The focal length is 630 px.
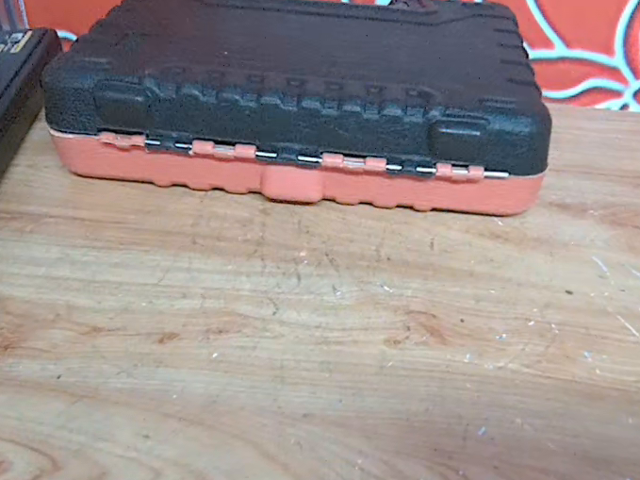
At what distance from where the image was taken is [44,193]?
0.350m

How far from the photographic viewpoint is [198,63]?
0.345 metres

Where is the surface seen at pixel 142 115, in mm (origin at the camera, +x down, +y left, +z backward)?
(-58, 90, -328)

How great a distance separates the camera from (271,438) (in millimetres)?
229

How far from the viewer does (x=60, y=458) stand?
0.720ft

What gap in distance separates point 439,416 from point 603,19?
0.346m

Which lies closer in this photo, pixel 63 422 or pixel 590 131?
pixel 63 422

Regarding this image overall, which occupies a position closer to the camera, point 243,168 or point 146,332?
point 146,332

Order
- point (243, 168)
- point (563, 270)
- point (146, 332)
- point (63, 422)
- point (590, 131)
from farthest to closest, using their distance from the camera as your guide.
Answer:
1. point (590, 131)
2. point (243, 168)
3. point (563, 270)
4. point (146, 332)
5. point (63, 422)

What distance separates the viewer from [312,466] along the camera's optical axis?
0.724 ft

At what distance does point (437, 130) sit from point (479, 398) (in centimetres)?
12.9

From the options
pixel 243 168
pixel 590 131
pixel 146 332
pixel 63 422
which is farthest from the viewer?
pixel 590 131

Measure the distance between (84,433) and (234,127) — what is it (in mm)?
160

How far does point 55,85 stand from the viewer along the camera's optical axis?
329 millimetres

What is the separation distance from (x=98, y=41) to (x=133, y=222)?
105 mm

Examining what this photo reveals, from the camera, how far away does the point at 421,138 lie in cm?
32.1

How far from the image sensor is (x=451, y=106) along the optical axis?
0.320 m

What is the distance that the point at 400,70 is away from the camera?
1.151 feet

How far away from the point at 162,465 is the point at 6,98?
0.249m

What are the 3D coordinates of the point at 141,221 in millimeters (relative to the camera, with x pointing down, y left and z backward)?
(-8, 93, -334)

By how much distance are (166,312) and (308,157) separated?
0.348 ft

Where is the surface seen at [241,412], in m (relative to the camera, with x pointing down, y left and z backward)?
(0.062, 0.030, -0.239)

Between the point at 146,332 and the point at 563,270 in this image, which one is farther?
the point at 563,270
